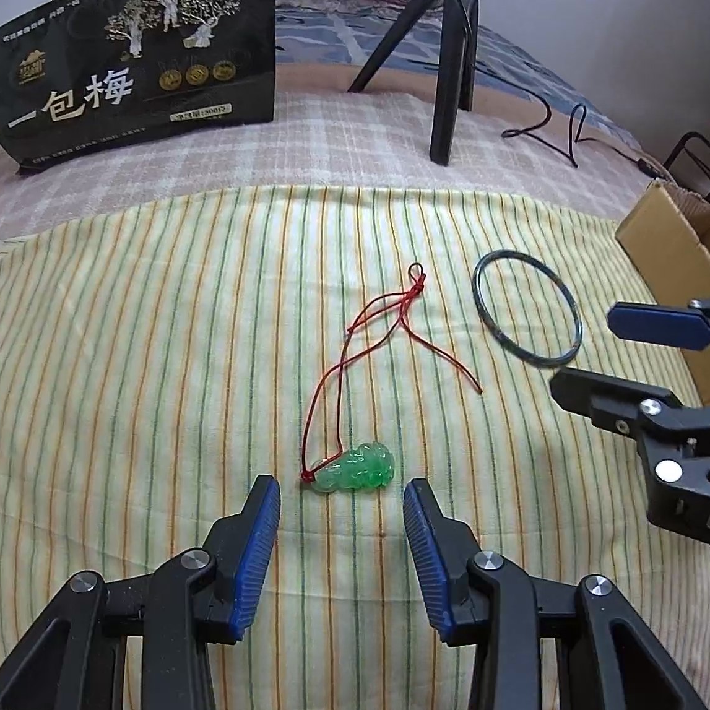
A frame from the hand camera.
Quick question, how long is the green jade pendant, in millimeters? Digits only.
28
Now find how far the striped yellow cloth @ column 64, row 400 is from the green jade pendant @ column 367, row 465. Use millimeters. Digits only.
128
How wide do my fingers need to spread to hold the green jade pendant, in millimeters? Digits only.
14
